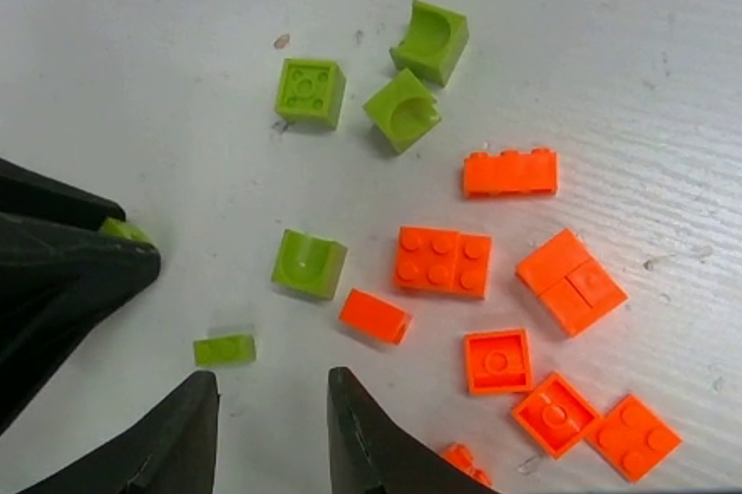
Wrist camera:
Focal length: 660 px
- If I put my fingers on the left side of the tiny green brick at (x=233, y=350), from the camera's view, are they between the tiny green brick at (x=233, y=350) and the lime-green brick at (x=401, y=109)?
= no
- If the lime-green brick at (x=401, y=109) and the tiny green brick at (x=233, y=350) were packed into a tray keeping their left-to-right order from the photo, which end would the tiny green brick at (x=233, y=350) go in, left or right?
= left
